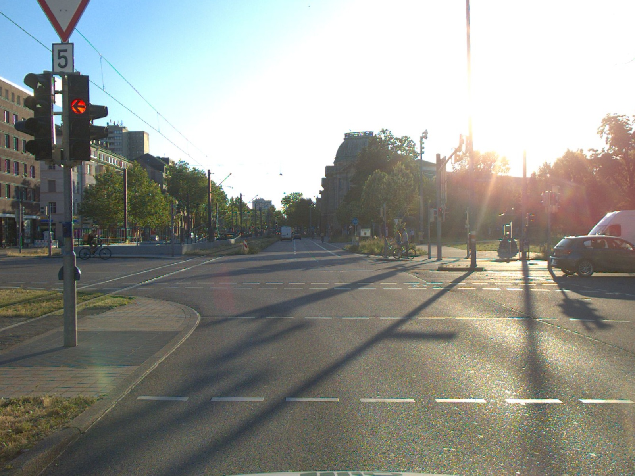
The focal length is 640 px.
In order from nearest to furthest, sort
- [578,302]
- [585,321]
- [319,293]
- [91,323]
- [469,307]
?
[91,323] < [585,321] < [469,307] < [578,302] < [319,293]

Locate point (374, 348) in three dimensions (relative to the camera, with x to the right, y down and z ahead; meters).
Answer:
(0.76, 1.43, 8.67)

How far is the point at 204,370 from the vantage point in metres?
7.25

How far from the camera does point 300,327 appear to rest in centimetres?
1064

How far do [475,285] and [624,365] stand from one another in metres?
11.5

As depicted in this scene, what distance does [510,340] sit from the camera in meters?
9.31

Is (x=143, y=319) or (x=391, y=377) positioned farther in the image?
(x=143, y=319)

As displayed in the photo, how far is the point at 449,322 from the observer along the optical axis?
11237mm

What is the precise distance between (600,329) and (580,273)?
1456 centimetres

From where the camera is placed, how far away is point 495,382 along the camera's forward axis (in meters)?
6.70

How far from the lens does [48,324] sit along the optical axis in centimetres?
1099

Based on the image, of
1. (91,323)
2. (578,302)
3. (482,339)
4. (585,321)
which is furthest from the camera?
(578,302)

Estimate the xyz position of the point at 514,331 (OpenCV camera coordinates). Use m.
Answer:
(3.14, 1.42, 10.21)

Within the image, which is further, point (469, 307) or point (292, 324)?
point (469, 307)

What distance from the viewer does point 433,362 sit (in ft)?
24.8

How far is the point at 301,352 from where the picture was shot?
27.4ft

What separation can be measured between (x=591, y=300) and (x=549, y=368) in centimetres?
881

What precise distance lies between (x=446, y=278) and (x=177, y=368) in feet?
50.6

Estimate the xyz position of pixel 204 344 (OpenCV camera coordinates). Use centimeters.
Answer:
(-156, 140, 887)

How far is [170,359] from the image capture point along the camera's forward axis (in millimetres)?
7870

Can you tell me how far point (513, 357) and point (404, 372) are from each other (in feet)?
6.02

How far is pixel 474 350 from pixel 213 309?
6.17 m

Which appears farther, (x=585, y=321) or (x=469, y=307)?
(x=469, y=307)
